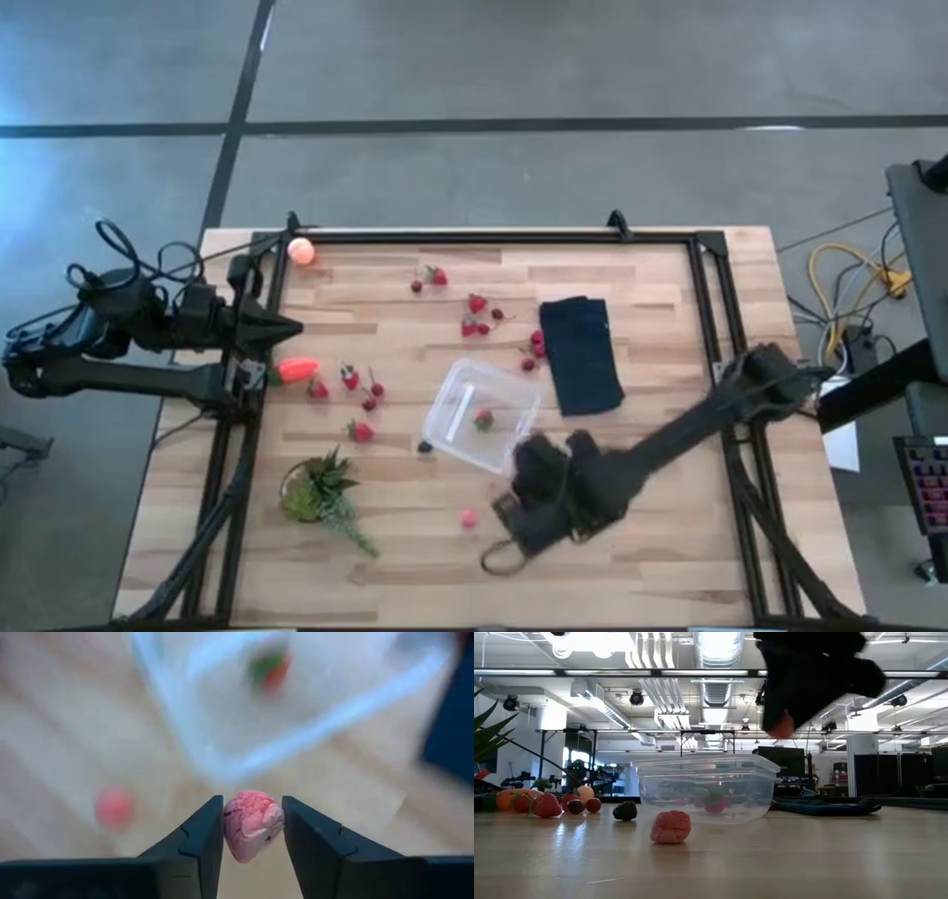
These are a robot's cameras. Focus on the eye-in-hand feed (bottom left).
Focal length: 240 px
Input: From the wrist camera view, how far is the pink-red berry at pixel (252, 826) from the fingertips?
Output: 1.9 cm.
